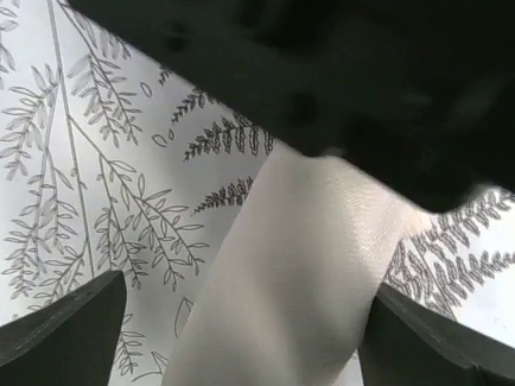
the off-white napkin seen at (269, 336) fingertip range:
29 millimetres
